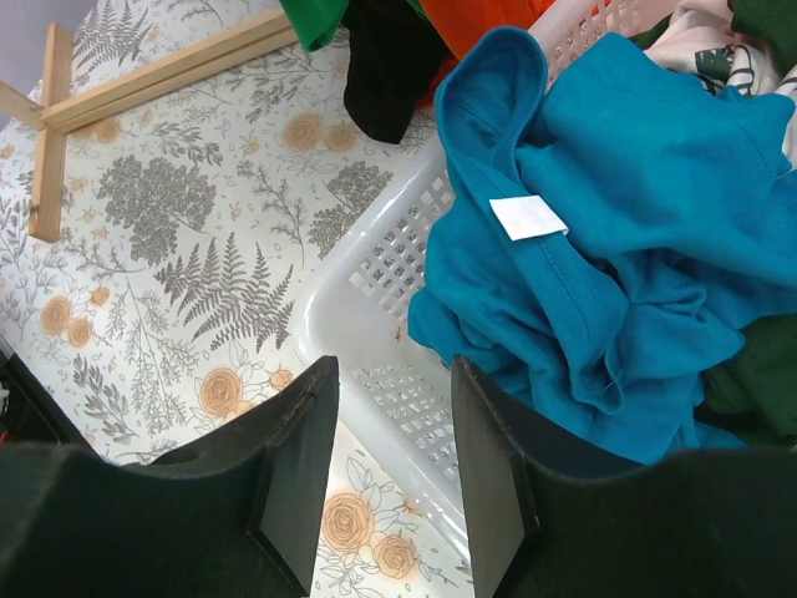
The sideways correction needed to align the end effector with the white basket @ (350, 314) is 2.8 cm to the left.
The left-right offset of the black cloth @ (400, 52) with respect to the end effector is 0.1 cm to the right.
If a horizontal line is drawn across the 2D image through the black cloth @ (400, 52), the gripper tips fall below it.
